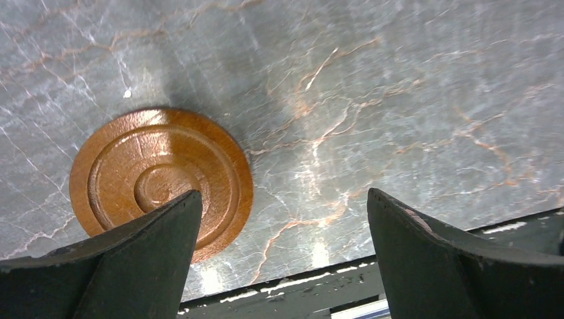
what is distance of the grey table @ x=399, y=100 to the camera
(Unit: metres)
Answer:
0.206 metres
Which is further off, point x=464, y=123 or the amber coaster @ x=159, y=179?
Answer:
Point x=464, y=123
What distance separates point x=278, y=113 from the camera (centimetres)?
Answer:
19.1 centimetres
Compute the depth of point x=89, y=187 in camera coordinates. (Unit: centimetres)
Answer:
17.2 centimetres
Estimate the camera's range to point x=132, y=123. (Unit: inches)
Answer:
6.5 inches
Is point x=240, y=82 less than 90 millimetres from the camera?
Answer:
No
